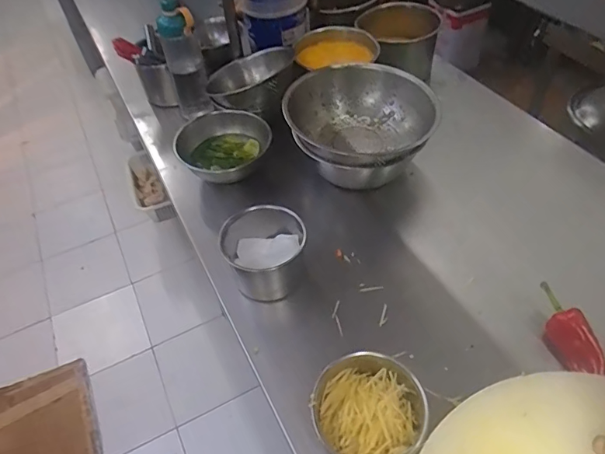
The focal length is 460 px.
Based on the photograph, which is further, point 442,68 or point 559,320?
point 442,68

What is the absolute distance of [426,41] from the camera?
0.960 meters

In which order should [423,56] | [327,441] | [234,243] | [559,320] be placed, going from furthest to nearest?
[423,56] > [234,243] > [559,320] > [327,441]

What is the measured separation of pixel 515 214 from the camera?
0.757m

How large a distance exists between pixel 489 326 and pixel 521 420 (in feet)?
0.657

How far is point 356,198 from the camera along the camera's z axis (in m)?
0.856

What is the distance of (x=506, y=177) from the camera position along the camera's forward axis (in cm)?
80.1

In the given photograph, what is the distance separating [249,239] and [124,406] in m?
1.008

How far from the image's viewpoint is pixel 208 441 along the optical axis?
52.75 inches

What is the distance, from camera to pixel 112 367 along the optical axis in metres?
1.496

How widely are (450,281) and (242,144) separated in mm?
436

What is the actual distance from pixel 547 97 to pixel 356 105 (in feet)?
3.347

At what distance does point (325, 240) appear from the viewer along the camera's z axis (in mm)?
895

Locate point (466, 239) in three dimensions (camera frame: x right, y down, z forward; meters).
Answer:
(0.262, 0.020, 0.739)

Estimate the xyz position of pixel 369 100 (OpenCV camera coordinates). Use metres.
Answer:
(0.122, -0.231, 0.846)

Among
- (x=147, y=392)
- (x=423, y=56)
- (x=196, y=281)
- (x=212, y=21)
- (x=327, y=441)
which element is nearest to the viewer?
(x=327, y=441)

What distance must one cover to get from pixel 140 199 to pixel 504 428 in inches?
59.30

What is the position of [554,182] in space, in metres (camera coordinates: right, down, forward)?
(0.418, -0.074, 0.765)

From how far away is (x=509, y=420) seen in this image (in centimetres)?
43.8

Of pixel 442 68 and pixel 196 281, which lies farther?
pixel 196 281

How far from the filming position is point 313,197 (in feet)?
2.777

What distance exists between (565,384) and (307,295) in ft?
1.118

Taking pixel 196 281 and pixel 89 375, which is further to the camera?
pixel 196 281
